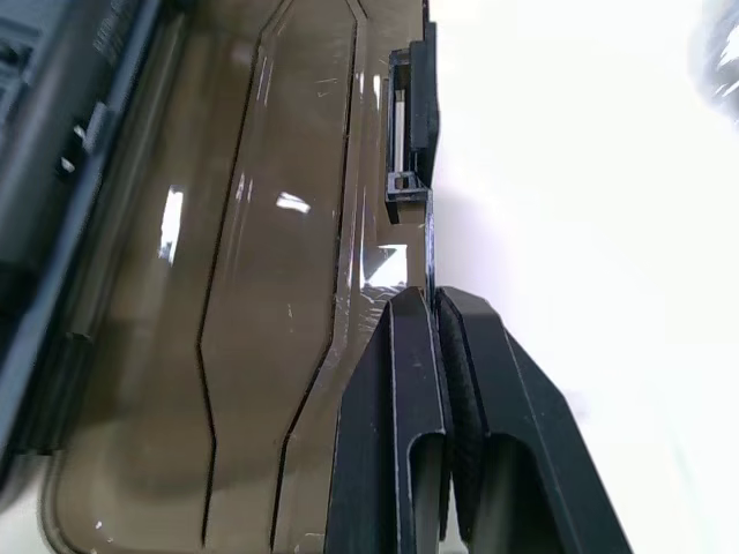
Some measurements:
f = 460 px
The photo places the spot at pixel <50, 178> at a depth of 12.7 cm.
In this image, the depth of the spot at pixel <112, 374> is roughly 12.7 cm.
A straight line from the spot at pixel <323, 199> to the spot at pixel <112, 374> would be 8.1 cm long.
